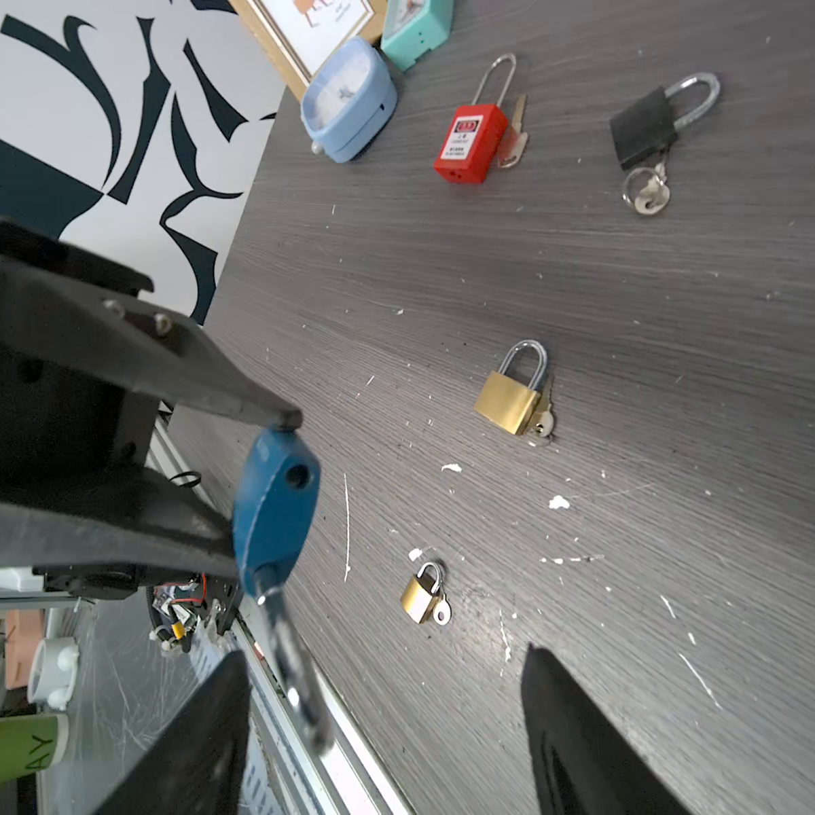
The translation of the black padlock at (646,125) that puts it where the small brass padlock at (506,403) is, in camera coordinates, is 6.9 cm left, 14.0 cm down and 2.7 cm forward.
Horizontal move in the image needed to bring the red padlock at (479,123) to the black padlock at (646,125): right.
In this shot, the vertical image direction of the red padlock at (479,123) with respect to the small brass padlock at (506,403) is up.
